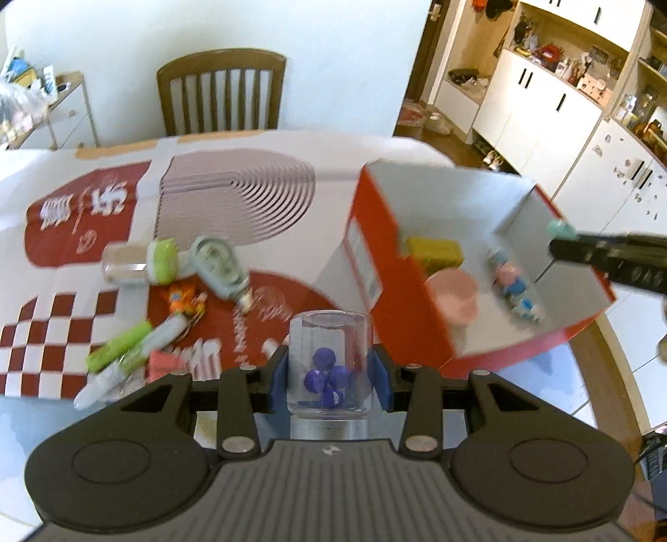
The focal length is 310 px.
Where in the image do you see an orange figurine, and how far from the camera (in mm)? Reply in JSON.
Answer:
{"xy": [186, 298], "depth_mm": 282}

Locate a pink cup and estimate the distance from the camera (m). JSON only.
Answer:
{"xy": [455, 296], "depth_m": 0.338}

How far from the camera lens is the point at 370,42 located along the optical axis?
0.922 m

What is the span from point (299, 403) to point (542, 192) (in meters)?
0.427

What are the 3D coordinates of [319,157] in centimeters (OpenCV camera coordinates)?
(-1.9, -19.2, 47.4)

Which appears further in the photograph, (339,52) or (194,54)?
(339,52)

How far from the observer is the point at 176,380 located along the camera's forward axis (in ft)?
0.284

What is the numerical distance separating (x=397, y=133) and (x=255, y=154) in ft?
7.023

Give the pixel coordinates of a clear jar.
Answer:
[330,367]

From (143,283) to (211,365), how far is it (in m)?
0.131

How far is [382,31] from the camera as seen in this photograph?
2.909 feet

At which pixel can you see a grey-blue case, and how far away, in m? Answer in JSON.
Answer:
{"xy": [219, 267], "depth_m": 0.302}

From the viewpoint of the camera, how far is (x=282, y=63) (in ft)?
2.905

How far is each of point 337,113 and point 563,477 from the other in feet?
4.370

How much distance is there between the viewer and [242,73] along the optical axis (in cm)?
90.9

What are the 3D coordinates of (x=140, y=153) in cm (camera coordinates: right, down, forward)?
(-33.0, -21.6, 43.7)

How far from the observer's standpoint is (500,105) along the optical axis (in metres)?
1.851

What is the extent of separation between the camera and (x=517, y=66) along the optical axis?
1563 millimetres

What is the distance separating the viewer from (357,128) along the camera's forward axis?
49.05 inches

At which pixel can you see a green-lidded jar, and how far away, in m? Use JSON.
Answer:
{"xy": [142, 263], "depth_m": 0.274}

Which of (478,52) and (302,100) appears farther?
(478,52)

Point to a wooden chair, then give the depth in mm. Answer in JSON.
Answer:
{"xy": [221, 92], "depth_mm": 943}

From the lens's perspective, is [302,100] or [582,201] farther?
[582,201]
